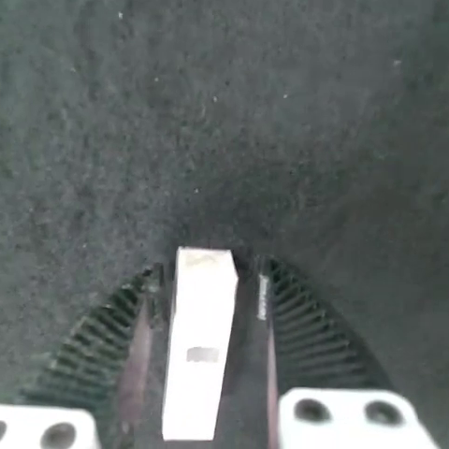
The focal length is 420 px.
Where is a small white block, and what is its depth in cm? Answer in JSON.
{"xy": [200, 356], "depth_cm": 12.6}
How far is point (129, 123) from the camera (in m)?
0.109
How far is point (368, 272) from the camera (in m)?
0.127
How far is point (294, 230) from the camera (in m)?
0.121
